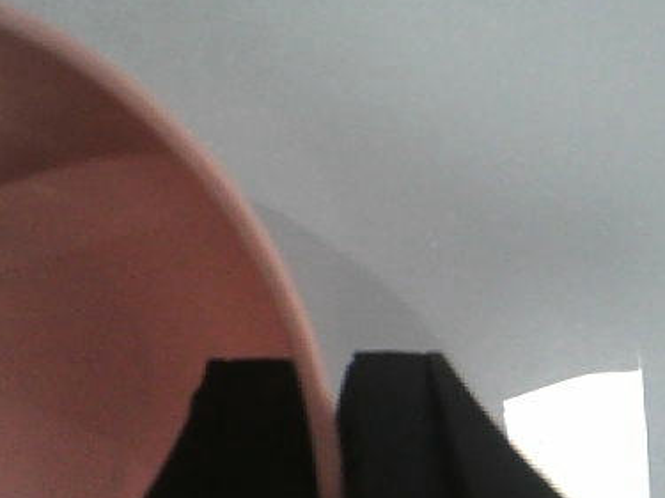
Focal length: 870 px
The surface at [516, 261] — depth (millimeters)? 166
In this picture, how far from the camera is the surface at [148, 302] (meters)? 0.152
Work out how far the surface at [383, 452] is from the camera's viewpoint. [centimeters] 9.3
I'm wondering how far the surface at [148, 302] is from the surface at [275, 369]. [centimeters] 5.1
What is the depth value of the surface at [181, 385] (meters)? 0.152
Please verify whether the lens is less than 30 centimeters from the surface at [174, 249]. yes
